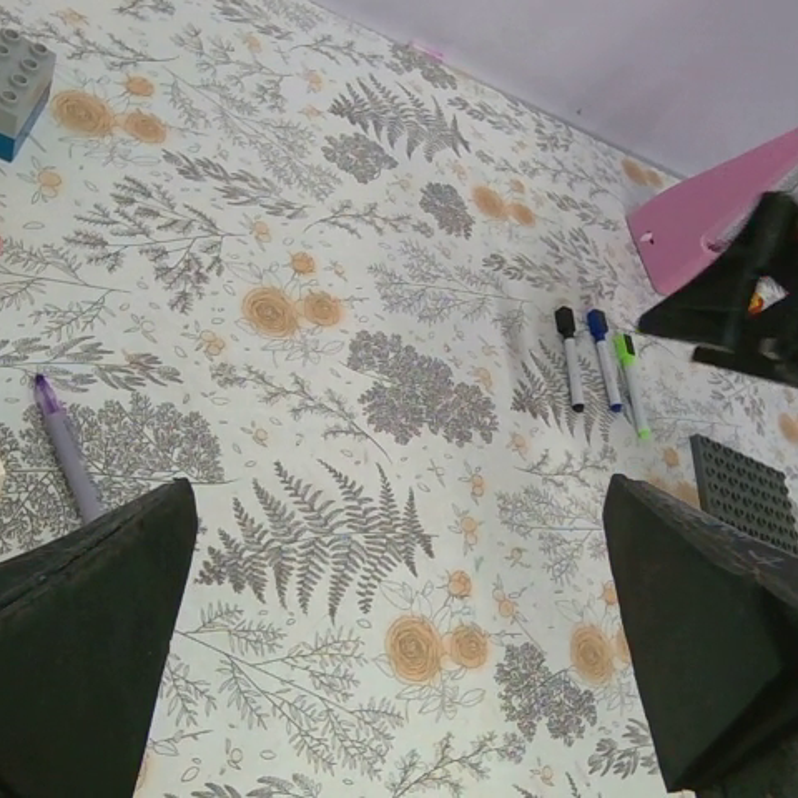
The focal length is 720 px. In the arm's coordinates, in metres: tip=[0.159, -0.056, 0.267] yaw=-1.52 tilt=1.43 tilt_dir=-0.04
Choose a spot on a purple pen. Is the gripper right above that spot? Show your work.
Purple pen: at (54, 414)
Where the gripper would land: (129, 684)
Error right in the image ≈ -0.065 m
Error up in the image ≈ 0.125 m
Image right, in the arm's axes = (cos(yaw), sin(yaw)) = (cos(-1.52), sin(-1.52)) = (0.051, -0.999)
Image up, in the arm's axes = (-sin(yaw), cos(yaw)) = (0.999, 0.051)
Move = error right · image right + error up · image up = -0.065 · (0.051, -0.999) + 0.125 · (0.999, 0.051) = (0.122, 0.071) m
Target = tip + move = (0.159, -0.056) + (0.122, 0.071) = (0.281, 0.015) m
Distance to move = √(0.122² + 0.071²) = 0.141 m
Lined up (within 0.02 m)? 0.141 ≥ 0.02, so no
